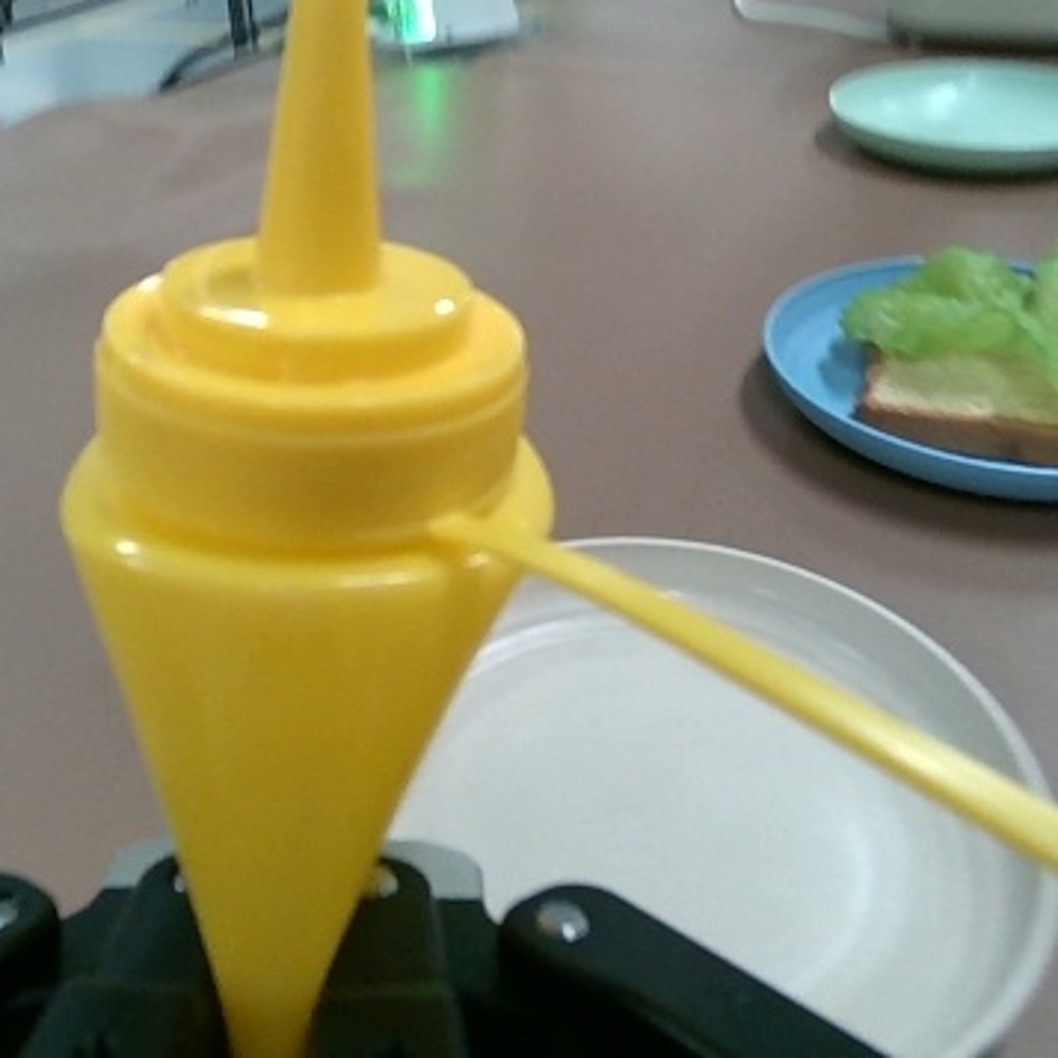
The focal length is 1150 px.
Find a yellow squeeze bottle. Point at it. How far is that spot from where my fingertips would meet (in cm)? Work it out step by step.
Where the fingertips would meet: at (320, 798), depth ≈ 16.4 cm
Yellow squeeze bottle: at (312, 389), depth ≈ 8.9 cm
Ahead = object depth - fingertip depth = 8.9 - 16.4 = -7.5 cm
Right of the fingertips ≈ 0.4 cm
Down from the fingertips ≈ -5.9 cm
Distance = sqrt(ahead^2 + right^2 + down^2) = sqrt((-7.5)^2 + 0.4^2 + (-5.9)^2) = 9.6 cm
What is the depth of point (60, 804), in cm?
34.6
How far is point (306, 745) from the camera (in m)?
0.10
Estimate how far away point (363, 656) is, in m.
0.09
